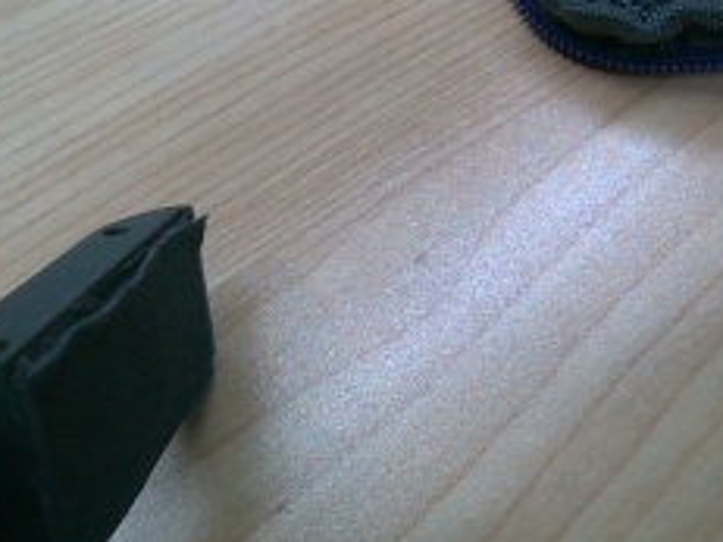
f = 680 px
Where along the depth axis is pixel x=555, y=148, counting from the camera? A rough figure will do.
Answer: Maybe 11 centimeters.
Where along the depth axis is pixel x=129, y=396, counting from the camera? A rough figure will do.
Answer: Maybe 8 centimeters.
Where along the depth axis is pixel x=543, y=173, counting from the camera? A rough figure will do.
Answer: Maybe 11 centimeters.
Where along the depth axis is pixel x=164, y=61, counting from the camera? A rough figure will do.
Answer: Maybe 13 centimeters.
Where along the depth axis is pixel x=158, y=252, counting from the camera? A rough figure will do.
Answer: Maybe 8 centimeters.
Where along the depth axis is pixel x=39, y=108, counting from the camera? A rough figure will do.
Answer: Maybe 12 centimeters.
